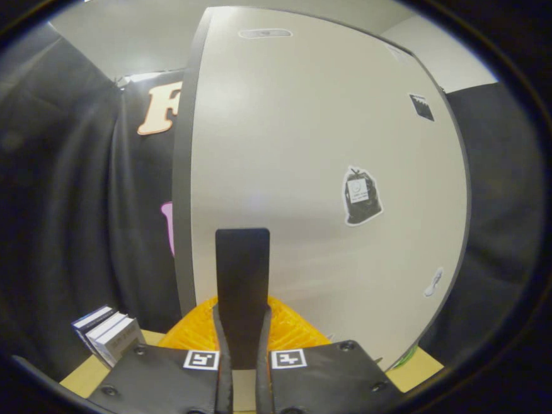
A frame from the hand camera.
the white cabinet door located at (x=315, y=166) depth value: 15 centimeters.
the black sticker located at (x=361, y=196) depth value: 15 centimeters.
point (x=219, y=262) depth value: 10 centimeters.
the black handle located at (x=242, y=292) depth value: 10 centimeters.
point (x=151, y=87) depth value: 67 centimeters.
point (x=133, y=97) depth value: 66 centimeters.
